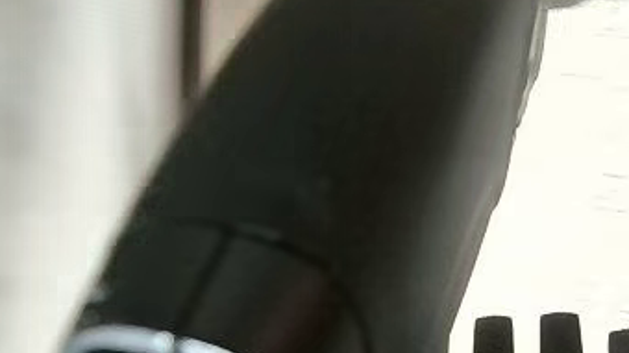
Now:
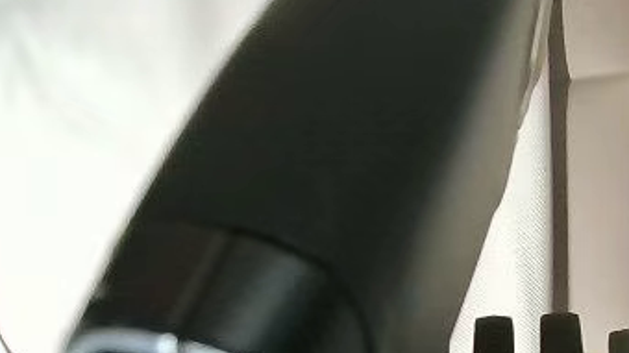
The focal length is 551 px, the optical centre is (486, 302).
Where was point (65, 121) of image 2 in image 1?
out of view
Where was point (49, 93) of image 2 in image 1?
out of view
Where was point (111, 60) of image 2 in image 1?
out of view
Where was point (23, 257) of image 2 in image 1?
out of view
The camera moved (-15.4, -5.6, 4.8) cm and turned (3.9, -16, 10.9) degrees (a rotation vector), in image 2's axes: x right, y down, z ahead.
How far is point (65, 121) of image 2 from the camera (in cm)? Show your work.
Same point in image 1: out of view, so can't triangulate
Depth ≈ 36.0 cm
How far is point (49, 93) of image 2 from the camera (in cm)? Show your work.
Same point in image 1: out of view, so can't triangulate
Depth ≈ 35.6 cm
